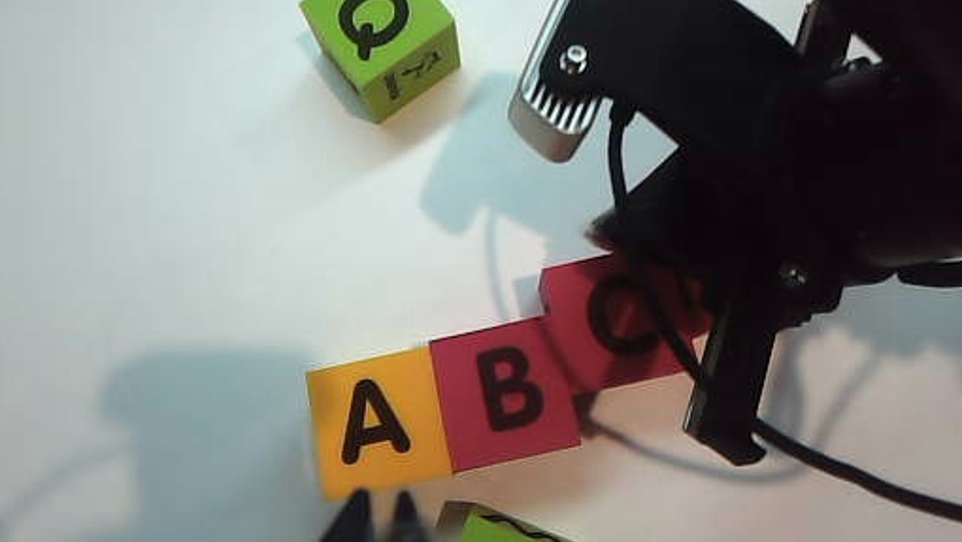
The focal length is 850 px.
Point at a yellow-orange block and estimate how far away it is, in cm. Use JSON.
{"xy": [378, 423], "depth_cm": 33.1}
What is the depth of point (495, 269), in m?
0.396
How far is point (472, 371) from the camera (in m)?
0.334
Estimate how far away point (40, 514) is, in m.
0.378
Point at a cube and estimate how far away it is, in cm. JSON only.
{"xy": [600, 325], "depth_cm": 33.7}
